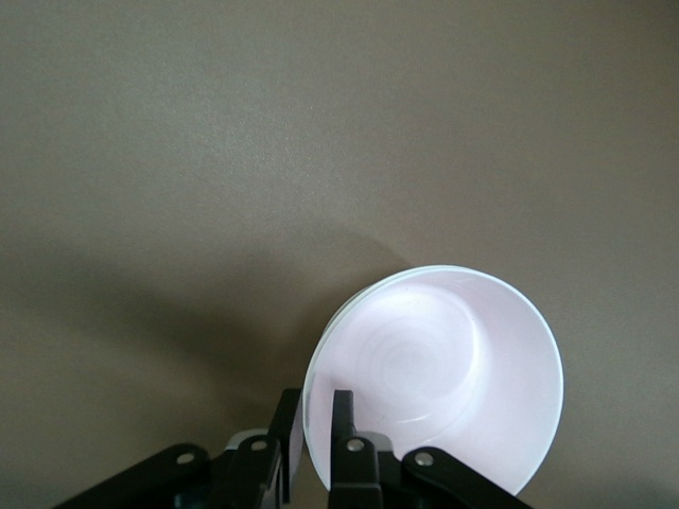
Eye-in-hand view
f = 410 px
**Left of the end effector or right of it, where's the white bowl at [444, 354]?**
right

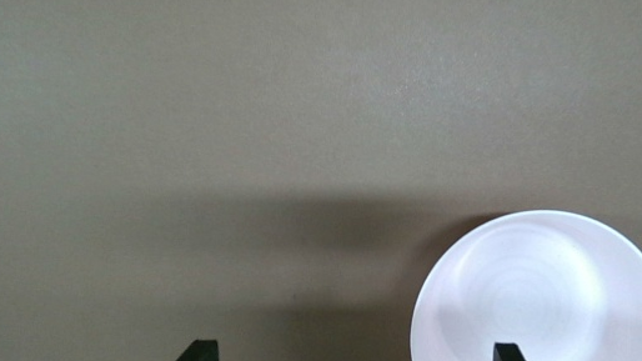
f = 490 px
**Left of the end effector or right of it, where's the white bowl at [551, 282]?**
right

